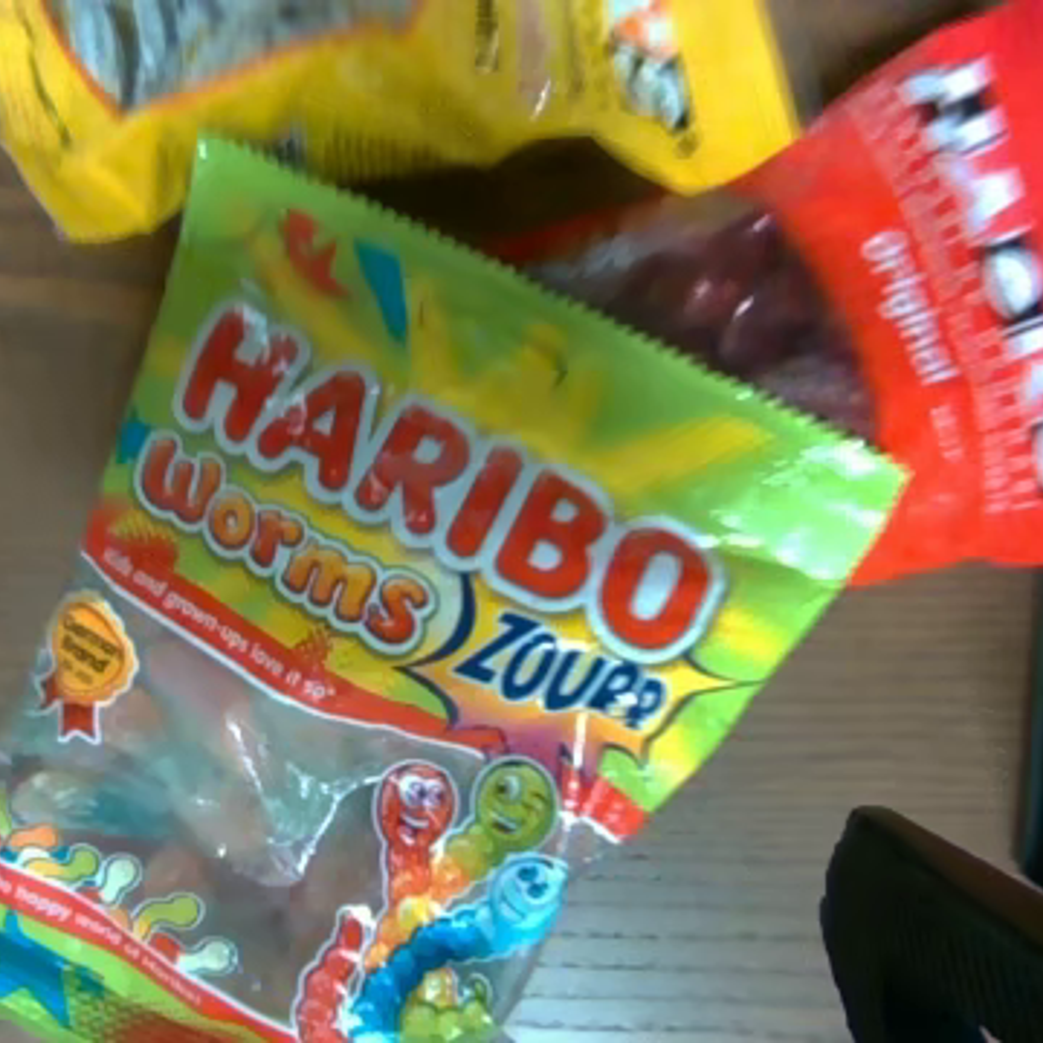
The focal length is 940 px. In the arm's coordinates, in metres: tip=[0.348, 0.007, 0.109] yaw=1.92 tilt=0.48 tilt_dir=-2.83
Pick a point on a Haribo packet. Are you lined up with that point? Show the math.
Haribo packet: pixel (476, 540)
Spot straight below the gripper: (374, 711)
Offset right in the picture ≈ 0.018 m
Offset up in the picture ≈ 0.032 m
Picture right, in the arm's axes = (cos(yaw), sin(yaw)) = (cos(1.92), sin(1.92)) = (-0.342, 0.940)
Picture up, in the arm's axes = (-sin(yaw), cos(yaw)) = (-0.940, -0.342)
Move = offset right × picture right + offset up × picture up = 0.018 × (-0.342, 0.940) + 0.032 × (-0.940, -0.342) = (-0.036, 0.006) m
New position = tip + move = (0.348, 0.007) + (-0.036, 0.006) = (0.312, 0.013) m
Length of the move = √((-0.036)² + 0.006²) = 0.036 m
Lined up (within 0.02 m)? 0.036 ≥ 0.02, so no
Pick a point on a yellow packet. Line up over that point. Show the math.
Yellow packet: pixel (386, 88)
Spot straight below the gripper: (374, 711)
Offset right in the picture ≈ 0.000 m
Offset up in the picture ≈ 0.117 m
Picture right, in the arm's axes = (cos(yaw), sin(yaw)) = (cos(1.92), sin(1.92)) = (-0.342, 0.940)
Picture up, in the arm's axes = (-sin(yaw), cos(yaw)) = (-0.940, -0.342)
Move = offset right × picture right + offset up × picture up = 0.000 × (-0.342, 0.940) + 0.117 × (-0.940, -0.342) = (-0.110, -0.040) m
New position = tip + move = (0.348, 0.007) + (-0.110, -0.040) = (0.238, -0.033) m
Length of the move = √((-0.110)² + (-0.040)²) = 0.117 m
Lined up to begin with (within 0.02 m)? 0.117 ≥ 0.02, so no
